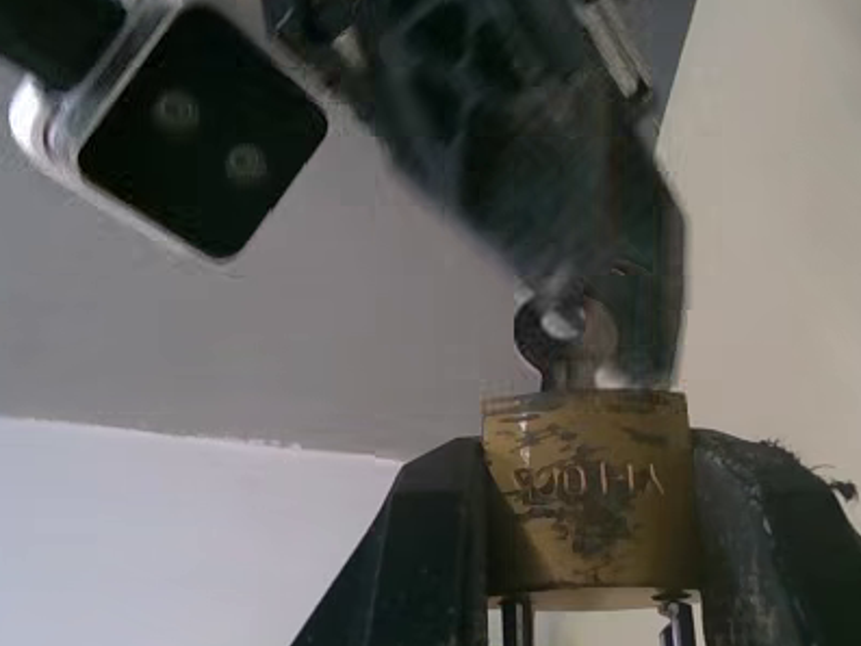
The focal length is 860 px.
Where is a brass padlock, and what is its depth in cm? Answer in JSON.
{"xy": [593, 532], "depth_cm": 8.9}
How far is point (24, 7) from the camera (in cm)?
14.0
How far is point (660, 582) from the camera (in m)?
0.089
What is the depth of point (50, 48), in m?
0.145
